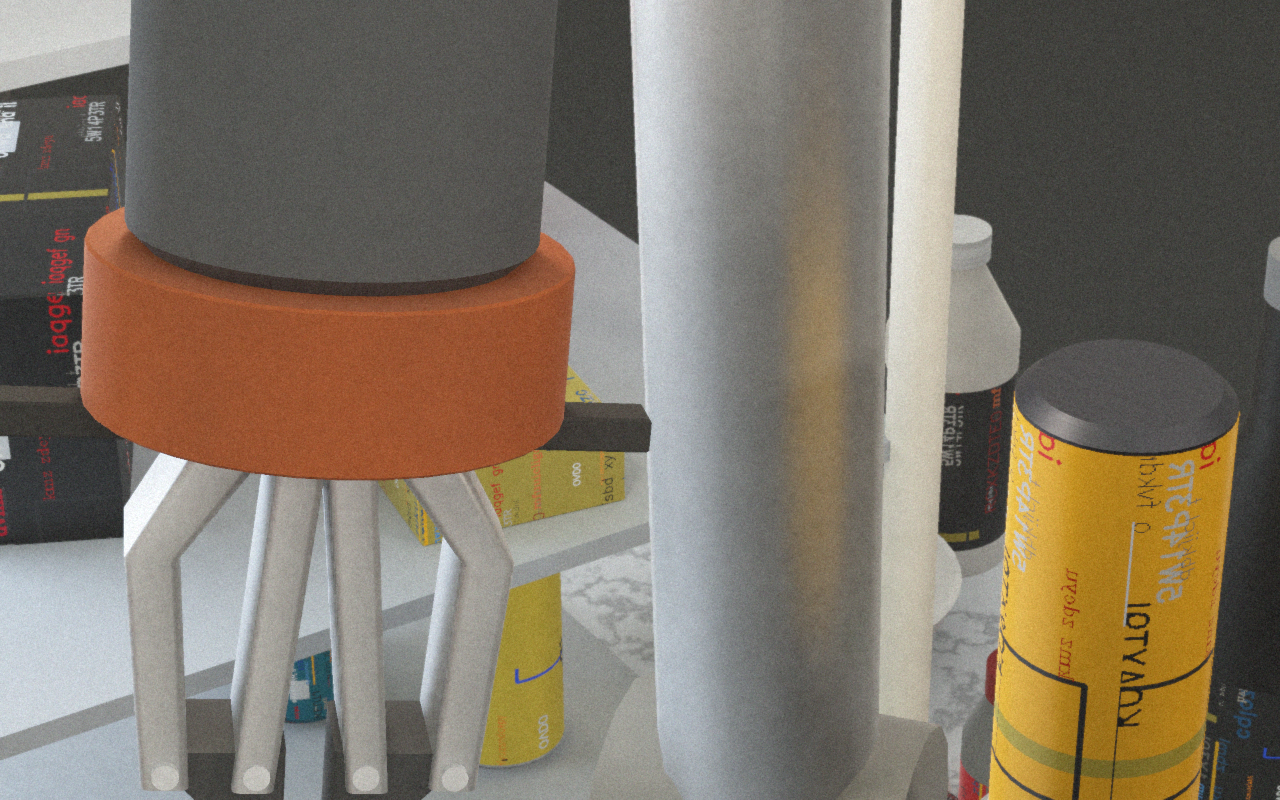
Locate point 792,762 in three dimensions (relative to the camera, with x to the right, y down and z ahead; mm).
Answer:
(43, 101, 795)

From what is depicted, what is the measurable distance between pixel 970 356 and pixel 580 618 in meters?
0.213

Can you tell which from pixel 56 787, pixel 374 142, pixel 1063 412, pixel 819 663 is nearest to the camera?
pixel 374 142

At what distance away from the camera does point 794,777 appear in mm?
798

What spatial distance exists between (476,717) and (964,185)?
121.99 inches

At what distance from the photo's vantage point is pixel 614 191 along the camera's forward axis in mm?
3522

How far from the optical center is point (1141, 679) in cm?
68.6

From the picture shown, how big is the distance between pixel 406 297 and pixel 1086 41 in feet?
11.826

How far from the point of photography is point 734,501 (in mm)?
747

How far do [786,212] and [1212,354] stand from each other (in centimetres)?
250.7

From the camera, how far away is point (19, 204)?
0.960m

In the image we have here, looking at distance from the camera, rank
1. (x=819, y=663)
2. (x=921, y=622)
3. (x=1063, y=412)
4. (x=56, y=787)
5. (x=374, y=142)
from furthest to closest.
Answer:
(x=56, y=787) → (x=921, y=622) → (x=819, y=663) → (x=1063, y=412) → (x=374, y=142)

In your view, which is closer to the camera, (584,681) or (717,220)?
(717,220)

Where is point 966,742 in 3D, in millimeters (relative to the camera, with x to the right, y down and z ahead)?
(124, 130, 1084)

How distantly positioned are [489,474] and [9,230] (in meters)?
0.178

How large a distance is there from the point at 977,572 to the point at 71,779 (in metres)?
0.427

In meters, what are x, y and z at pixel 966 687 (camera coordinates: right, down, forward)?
(0.143, 0.126, 1.248)

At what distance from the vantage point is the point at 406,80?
1.388 feet

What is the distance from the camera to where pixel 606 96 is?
3.787 m

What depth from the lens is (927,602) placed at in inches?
40.54

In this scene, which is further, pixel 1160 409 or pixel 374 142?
pixel 1160 409

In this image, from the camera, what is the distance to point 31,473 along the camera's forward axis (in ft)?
3.051
